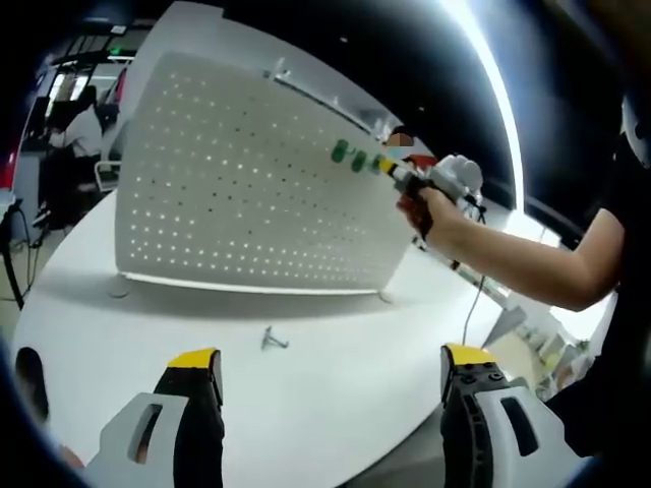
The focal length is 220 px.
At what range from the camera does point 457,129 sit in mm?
2819

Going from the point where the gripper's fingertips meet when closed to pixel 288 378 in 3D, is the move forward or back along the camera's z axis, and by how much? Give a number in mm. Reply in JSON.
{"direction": "forward", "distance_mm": 143}

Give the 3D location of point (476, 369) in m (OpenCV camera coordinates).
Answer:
(0.069, 0.056, 0.072)

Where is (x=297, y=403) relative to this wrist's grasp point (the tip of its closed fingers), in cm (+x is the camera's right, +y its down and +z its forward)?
(-3.9, 15.5, 10.9)

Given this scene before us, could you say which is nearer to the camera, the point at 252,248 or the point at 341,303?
the point at 252,248

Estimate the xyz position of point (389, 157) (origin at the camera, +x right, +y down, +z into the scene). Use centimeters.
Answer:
(13.0, -19.7, 42.3)

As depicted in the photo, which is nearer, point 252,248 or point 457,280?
point 252,248

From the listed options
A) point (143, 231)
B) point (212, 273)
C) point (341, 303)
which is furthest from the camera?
point (341, 303)

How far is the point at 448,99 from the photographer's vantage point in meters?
2.231

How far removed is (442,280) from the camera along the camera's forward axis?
49.56 inches

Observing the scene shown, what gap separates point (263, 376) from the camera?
0.252m

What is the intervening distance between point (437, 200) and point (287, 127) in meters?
0.253

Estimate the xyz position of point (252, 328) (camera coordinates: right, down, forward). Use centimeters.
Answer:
(-12.6, 13.3, 32.7)

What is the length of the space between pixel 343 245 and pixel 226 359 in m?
0.335

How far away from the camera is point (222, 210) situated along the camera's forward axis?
1.013 feet

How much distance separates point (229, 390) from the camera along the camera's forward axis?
207 millimetres

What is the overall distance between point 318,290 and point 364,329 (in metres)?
0.146

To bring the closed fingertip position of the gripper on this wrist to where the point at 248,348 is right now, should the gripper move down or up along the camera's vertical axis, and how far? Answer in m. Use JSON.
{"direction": "down", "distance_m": 0.099}

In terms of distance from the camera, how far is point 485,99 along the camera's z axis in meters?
1.781

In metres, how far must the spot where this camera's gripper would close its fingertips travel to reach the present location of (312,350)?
0.250

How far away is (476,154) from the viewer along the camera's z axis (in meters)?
3.151

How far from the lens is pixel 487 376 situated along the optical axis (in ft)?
0.210

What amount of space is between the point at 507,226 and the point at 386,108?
382.5cm

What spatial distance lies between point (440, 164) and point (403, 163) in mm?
174

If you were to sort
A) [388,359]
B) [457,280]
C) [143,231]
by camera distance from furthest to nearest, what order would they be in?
1. [457,280]
2. [388,359]
3. [143,231]

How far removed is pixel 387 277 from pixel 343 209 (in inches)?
12.51
